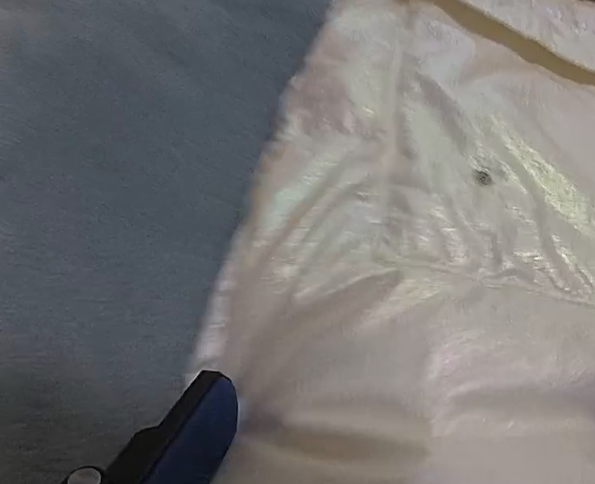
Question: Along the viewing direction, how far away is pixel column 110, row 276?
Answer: 14.3 centimetres from the camera.

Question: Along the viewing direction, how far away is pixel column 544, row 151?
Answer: 14.8 centimetres from the camera.

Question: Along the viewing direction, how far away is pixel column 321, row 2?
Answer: 23.3 centimetres from the camera.

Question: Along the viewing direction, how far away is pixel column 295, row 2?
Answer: 23.0 centimetres from the camera.

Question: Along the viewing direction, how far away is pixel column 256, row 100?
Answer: 19.0 centimetres from the camera.

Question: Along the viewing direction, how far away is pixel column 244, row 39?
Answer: 20.9 centimetres from the camera.

